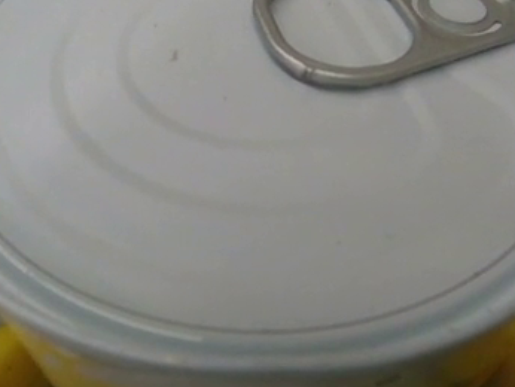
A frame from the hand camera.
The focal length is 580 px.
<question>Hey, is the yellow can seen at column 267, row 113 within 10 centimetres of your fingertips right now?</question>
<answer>yes</answer>
